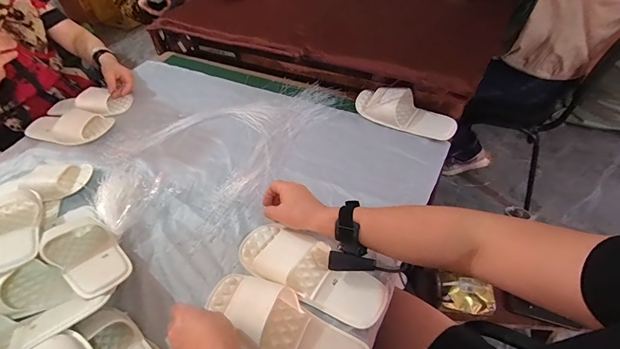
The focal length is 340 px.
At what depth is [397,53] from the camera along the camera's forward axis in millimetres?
1473

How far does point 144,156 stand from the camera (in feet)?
2.592

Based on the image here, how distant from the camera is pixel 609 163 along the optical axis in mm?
1513

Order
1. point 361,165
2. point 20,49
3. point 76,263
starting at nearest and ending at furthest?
point 76,263 → point 361,165 → point 20,49

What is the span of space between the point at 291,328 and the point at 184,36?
97.3cm

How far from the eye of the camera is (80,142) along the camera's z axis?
829 millimetres

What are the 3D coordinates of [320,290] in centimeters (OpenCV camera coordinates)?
(1.7, 18.0, 52.3)

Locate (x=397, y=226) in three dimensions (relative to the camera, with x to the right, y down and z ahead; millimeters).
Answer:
(116, 69, 446)

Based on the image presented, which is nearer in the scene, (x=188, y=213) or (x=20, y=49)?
(x=188, y=213)

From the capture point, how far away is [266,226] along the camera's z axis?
61.0 cm

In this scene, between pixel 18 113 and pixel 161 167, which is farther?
pixel 18 113

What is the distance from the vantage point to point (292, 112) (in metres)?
0.836

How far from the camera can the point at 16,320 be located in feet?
1.609

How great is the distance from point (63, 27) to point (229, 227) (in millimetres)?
887

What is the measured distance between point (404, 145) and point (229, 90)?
1.657ft

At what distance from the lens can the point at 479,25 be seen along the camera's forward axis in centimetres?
126.2

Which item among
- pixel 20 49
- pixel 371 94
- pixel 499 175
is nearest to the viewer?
pixel 371 94

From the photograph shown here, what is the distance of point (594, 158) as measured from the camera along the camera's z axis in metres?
1.535

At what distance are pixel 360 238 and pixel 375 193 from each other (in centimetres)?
18.5

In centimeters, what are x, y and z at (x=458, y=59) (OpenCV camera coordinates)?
(64.0, -49.5, 145.1)

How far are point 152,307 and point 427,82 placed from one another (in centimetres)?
67.4

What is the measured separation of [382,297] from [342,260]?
0.082m

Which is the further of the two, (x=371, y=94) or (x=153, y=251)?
(x=371, y=94)
